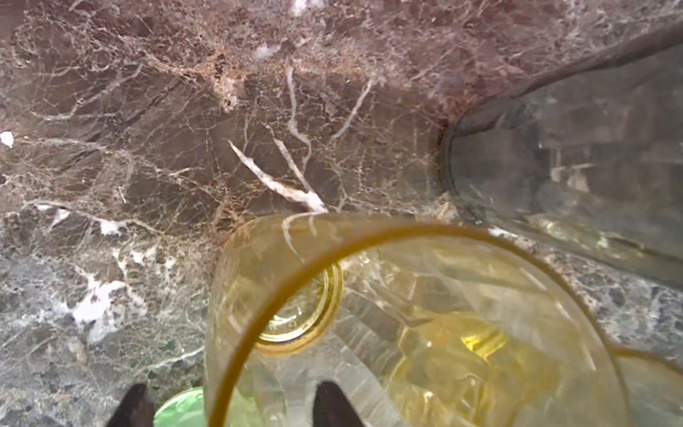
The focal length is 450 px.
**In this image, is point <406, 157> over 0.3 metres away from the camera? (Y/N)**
N

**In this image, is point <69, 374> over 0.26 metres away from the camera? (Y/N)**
N

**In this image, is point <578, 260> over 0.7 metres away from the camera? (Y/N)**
N

